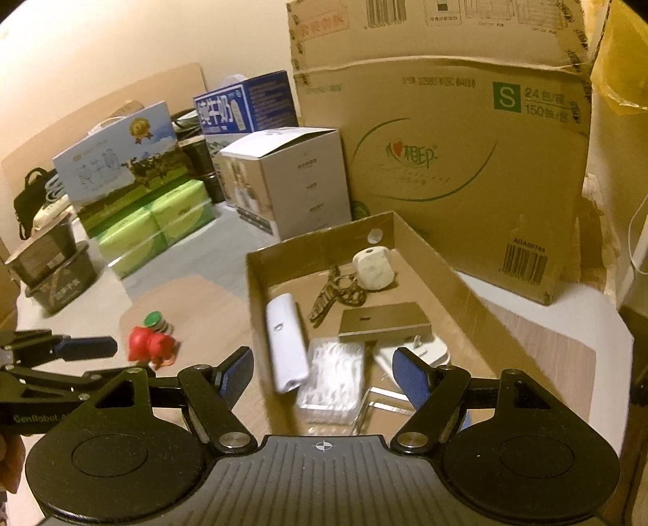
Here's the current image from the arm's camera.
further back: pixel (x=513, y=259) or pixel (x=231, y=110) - Pixel (x=231, y=110).
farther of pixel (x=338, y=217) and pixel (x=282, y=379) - Pixel (x=338, y=217).
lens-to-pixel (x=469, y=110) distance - 24.9 centimeters.
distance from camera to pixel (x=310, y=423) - 26.4 centimeters.
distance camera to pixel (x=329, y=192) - 42.5 centimeters.
